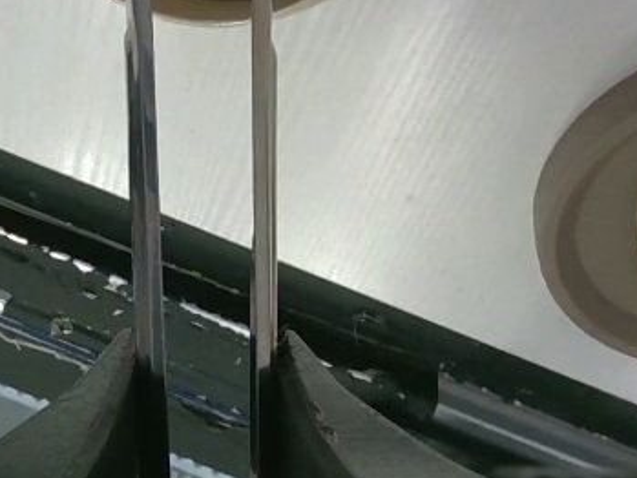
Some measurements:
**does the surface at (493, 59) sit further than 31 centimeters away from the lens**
No.

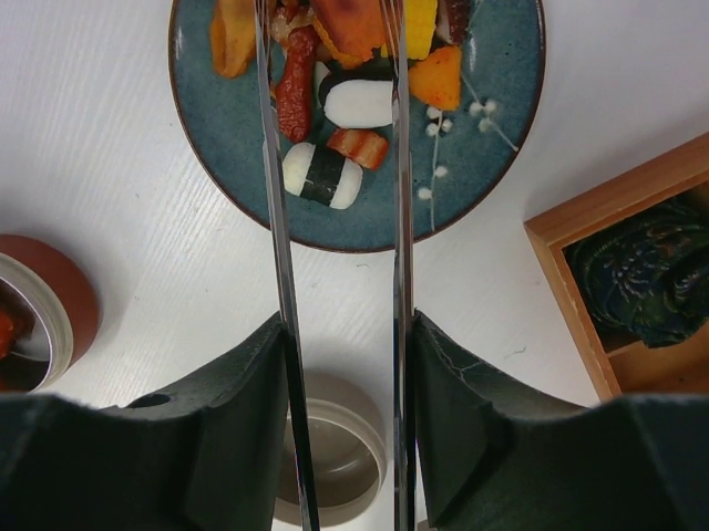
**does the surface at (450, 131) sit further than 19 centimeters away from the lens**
Yes.

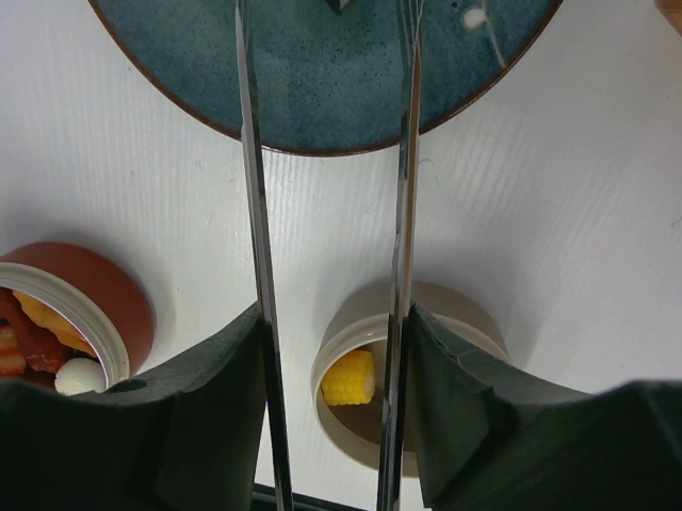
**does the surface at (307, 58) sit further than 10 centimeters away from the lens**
Yes.

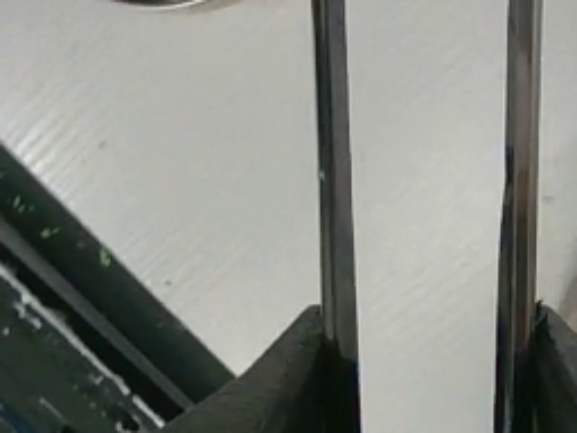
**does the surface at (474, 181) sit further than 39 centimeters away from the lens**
No.

